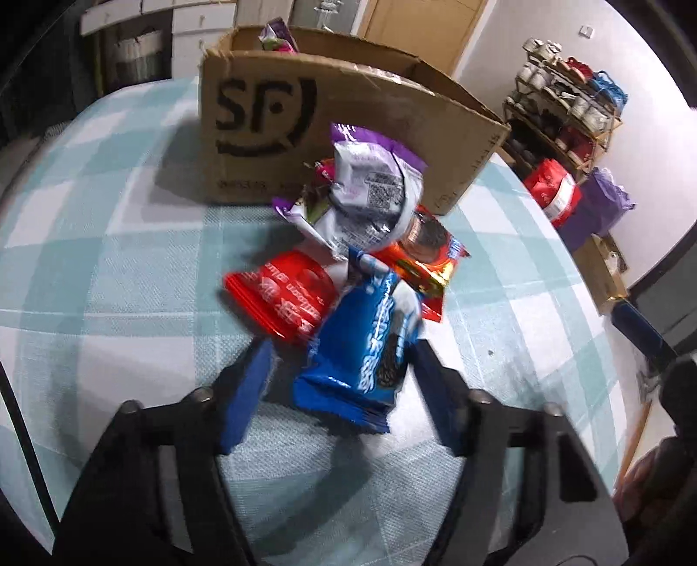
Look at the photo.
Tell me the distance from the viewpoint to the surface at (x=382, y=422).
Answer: 10.2 centimeters
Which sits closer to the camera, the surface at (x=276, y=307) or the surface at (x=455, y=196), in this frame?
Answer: the surface at (x=276, y=307)
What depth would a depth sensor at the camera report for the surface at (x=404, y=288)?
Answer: 11.0 centimeters
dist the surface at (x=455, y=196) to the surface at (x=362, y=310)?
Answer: 15.8 centimeters
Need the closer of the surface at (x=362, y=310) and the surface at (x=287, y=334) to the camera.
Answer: the surface at (x=362, y=310)
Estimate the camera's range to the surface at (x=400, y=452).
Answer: 11.3 centimeters
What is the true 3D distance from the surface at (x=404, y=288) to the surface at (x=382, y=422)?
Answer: 5.9 centimeters
